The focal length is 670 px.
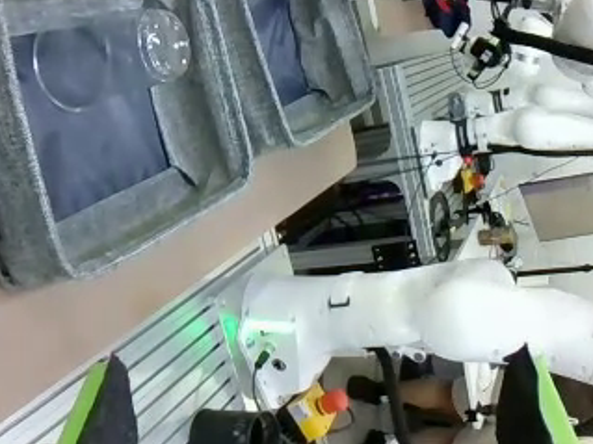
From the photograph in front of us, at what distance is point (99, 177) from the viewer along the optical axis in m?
0.581

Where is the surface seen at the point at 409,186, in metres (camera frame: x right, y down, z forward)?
(0.342, -0.105, 2.009)

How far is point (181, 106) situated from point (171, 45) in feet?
0.207

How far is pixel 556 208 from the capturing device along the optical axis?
9.124 ft

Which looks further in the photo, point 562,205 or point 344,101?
point 562,205

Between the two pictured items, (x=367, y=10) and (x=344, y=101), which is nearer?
(x=344, y=101)

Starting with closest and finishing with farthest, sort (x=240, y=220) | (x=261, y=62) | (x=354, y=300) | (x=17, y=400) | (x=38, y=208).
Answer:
1. (x=38, y=208)
2. (x=17, y=400)
3. (x=261, y=62)
4. (x=240, y=220)
5. (x=354, y=300)

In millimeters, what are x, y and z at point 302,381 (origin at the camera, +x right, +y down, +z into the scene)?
(9, 249, 1031)

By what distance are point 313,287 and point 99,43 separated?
0.528 meters

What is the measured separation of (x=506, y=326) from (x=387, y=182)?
1.469m

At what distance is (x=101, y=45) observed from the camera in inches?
23.10

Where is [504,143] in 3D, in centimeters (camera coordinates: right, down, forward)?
(64.2, -23.7, 200.3)

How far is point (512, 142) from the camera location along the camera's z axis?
1942 millimetres

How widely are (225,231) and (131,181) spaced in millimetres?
166

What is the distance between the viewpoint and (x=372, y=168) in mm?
2099

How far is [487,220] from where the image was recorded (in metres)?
2.538

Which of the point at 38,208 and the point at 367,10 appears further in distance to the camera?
the point at 367,10

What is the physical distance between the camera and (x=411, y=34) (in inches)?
86.36

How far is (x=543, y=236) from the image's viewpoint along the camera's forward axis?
2895mm

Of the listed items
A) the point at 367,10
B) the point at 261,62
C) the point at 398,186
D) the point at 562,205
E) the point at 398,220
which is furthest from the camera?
the point at 562,205

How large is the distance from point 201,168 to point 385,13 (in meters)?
1.463

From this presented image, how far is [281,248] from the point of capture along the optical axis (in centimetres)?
115.6

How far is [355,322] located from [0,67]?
0.660m
